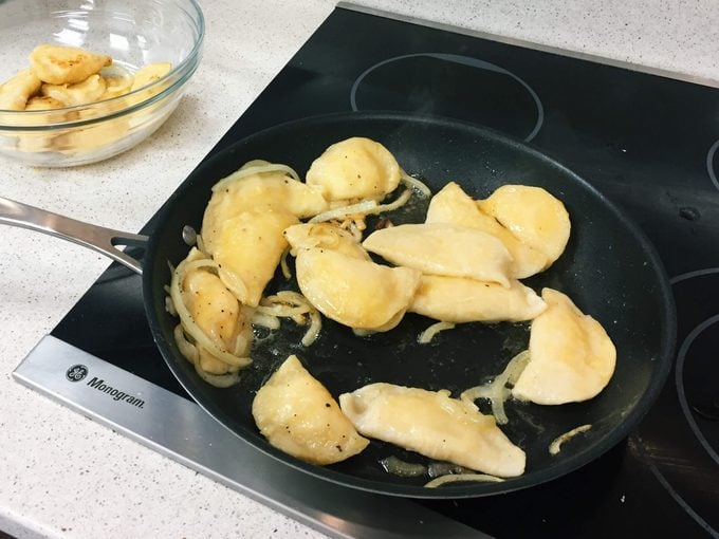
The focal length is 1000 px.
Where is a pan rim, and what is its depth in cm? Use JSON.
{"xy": [464, 487], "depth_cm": 50.3}
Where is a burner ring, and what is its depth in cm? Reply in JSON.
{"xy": [464, 62], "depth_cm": 84.6}
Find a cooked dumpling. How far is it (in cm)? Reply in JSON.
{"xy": [432, 426], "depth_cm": 55.3}
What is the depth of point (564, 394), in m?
0.578
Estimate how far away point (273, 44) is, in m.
0.862
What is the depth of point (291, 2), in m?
0.913
